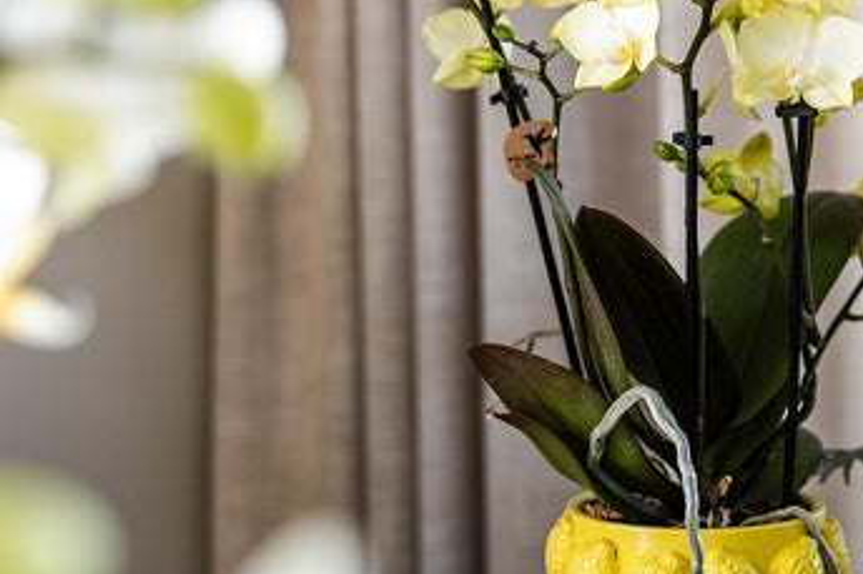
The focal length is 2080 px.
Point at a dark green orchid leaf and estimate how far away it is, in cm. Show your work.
Location: (653, 317)
Endpoints: (585, 209), (721, 427)
Size in pixels = √((721 - 585)² + (427 - 209)²) = 257 px
Actual size ≈ 10.4 cm
Depth = focal length × actual size / size in pixels = 2080 × 10.4 / 257 = 84.2 cm
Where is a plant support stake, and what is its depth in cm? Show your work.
Location: (799, 276)
Endpoints: (788, 497), (804, 101)
Size in pixels = √((804 - 788)² + (497 - 101)²) = 396 px
Actual size ≈ 15.1 cm
Depth = focal length × actual size / size in pixels = 2080 × 15.1 / 396 = 79.3 cm
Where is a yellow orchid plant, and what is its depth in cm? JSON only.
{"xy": [610, 38], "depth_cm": 77.2}
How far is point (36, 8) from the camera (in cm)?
37.6
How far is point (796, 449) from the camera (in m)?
0.84
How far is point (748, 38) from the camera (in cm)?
76.2
